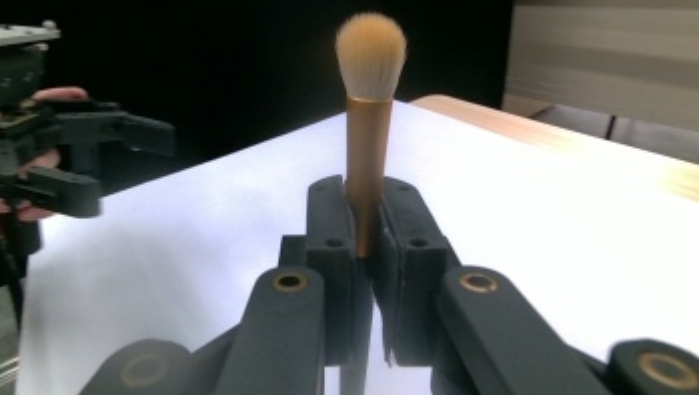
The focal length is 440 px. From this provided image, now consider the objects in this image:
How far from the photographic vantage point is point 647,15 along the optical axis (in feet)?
4.23

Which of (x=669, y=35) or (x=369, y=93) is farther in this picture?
(x=669, y=35)

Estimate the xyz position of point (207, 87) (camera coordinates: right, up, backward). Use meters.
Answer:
(-0.333, 0.257, -0.990)

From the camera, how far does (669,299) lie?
0.28 m

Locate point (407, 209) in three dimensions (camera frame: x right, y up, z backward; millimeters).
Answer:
(11, -2, -87)

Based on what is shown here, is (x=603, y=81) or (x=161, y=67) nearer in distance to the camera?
(x=161, y=67)

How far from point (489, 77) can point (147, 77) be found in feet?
3.25

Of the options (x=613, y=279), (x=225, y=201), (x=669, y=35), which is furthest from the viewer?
(x=669, y=35)

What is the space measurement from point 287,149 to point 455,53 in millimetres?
995

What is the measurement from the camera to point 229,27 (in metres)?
0.97

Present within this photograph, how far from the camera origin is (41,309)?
1.117 ft

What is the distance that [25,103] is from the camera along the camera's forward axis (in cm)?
27.9

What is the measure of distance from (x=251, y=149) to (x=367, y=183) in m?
0.49

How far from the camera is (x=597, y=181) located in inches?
15.96

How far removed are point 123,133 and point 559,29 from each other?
61.64 inches

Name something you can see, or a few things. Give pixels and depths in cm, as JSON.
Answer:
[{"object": "makeup brush", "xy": [371, 57], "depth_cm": 7.6}]

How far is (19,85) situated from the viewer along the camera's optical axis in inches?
10.45

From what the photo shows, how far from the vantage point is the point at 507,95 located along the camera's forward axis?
192.8 cm
